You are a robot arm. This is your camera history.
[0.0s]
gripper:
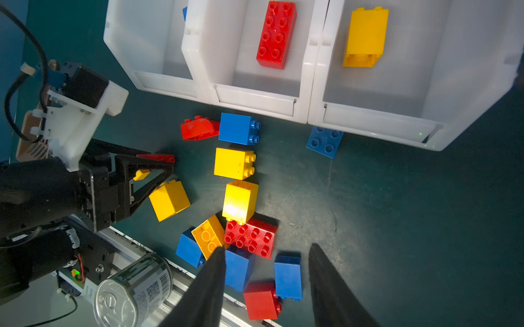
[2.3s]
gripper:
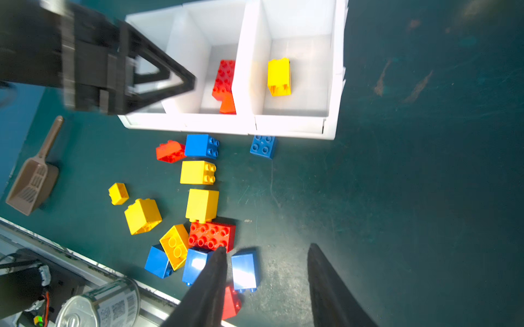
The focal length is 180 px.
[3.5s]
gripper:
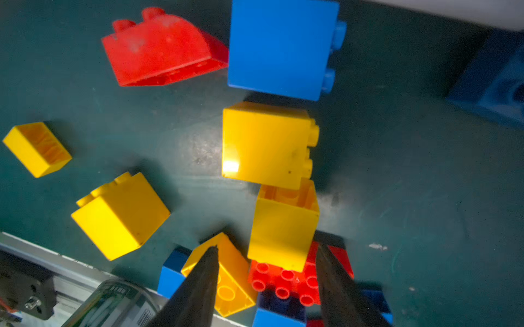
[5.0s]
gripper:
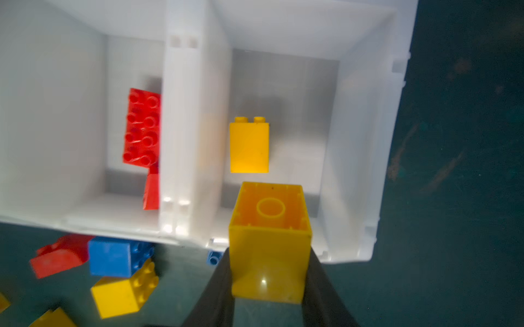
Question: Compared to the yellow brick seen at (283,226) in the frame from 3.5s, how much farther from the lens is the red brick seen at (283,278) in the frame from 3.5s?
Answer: 0.024 meters behind.

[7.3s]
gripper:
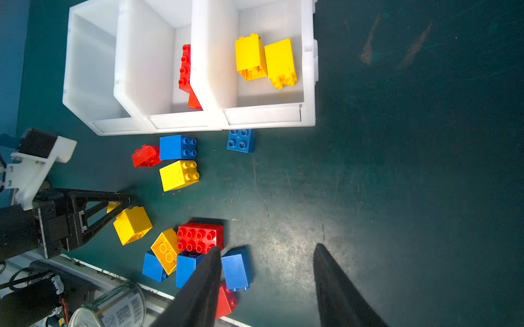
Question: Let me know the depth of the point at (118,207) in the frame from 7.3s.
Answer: That's 0.292 meters.

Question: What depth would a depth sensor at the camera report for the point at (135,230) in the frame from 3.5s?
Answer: Somewhere near 0.116 meters.

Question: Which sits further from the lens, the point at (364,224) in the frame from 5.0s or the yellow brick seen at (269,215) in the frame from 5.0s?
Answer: The point at (364,224) in the frame from 5.0s, by depth.

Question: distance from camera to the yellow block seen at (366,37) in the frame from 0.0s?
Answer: I'd estimate 0.176 meters.

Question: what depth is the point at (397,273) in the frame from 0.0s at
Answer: The depth is 0.202 meters.

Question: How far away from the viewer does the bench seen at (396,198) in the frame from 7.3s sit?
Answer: The bench seen at (396,198) in the frame from 7.3s sits about 0.203 meters away.

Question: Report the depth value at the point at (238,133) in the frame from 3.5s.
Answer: Maybe 0.086 meters.

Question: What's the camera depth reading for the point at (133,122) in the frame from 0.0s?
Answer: About 0.300 meters from the camera.

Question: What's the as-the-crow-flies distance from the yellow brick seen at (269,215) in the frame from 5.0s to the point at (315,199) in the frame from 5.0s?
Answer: It comes to 0.121 meters.

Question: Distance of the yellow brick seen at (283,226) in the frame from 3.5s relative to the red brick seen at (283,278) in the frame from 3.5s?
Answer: Estimated: 0.049 meters.

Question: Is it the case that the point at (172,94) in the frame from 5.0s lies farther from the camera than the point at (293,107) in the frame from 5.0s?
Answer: nope

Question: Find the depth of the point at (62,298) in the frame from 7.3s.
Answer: The depth is 0.341 meters.

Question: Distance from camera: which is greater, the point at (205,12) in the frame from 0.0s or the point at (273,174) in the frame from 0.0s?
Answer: The point at (273,174) in the frame from 0.0s is more distant.

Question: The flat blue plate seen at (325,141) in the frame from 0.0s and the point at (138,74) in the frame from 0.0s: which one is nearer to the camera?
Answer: The flat blue plate seen at (325,141) in the frame from 0.0s is the nearer one.

